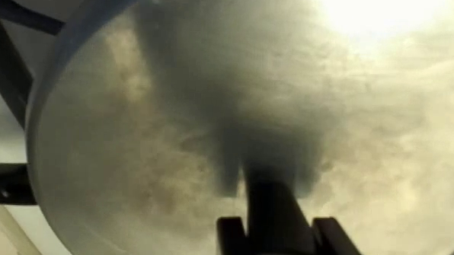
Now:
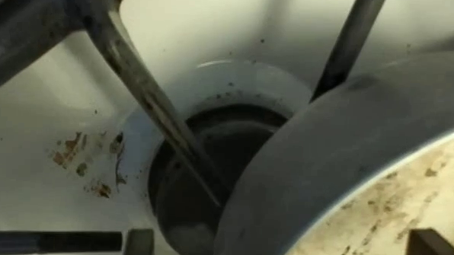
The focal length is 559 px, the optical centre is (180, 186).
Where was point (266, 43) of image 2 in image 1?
out of view
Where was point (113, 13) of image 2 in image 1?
out of view
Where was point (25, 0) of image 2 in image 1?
out of view
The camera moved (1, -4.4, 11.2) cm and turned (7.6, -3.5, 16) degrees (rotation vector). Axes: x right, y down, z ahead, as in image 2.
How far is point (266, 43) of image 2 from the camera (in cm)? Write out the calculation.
In image 1: out of view, so can't triangulate
Estimated depth ≈ 21.8 cm
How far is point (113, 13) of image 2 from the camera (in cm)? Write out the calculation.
In image 1: out of view, so can't triangulate
Estimated depth ≈ 15.8 cm
